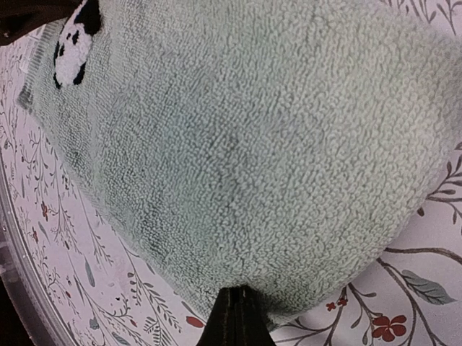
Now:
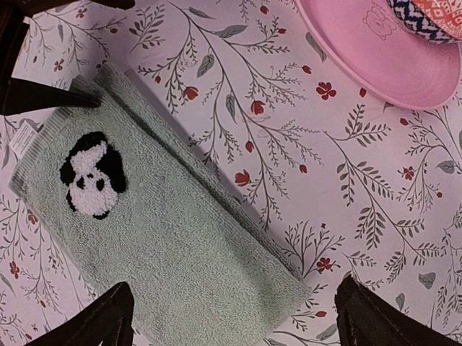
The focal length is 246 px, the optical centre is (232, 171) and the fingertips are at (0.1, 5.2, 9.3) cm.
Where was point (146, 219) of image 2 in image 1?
[122, 44]
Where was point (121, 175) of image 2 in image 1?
[97, 15]
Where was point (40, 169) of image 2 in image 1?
[41, 69]
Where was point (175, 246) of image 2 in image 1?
[160, 65]
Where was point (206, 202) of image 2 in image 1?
out of view
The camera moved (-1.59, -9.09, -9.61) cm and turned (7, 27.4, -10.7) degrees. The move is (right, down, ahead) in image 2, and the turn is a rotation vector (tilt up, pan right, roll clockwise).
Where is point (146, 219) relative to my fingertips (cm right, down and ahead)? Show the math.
Same point in image 1: (122, 44)
Lens distortion: too large to triangulate
Depth: about 16.3 cm
Right of the camera: about -6.0 cm
Down from the camera: about 3.4 cm
From the fingertips = (right, down, depth) - fingertips = (-6.0, 3.4, 16.3) - (0.1, 5.2, 9.3) = (-6.1, -1.8, 7.0) cm
Between the fingers? no
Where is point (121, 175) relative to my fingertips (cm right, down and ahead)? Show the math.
Same point in image 1: (97, 15)
Lens distortion: too large to triangulate
Depth: about 16.5 cm
Right of the camera: about -7.9 cm
Down from the camera: about 0.3 cm
From the fingertips = (right, down, depth) - fingertips = (-7.9, 0.3, 16.5) - (0.1, 5.2, 9.3) = (-8.0, -4.9, 7.2) cm
Between the fingers? no
